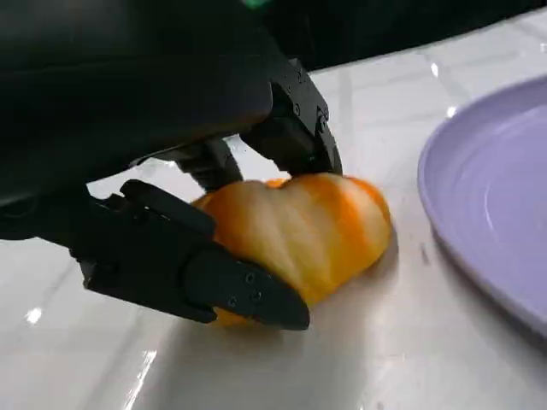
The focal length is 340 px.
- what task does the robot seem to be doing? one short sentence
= It seems to be grasping the bread-like item, possibly to move it to the plate.
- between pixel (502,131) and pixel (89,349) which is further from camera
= pixel (502,131)
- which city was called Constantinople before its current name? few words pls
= Istanbul
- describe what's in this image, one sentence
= A black robotic gripper has its fingers around an orange and cream striped, bread-like item on a shiny white surface, with a light purple plate at the right edge.
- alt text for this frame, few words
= Black gripper grasping striped bread-like item near plate
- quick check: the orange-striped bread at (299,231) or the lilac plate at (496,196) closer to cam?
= orange-striped bread
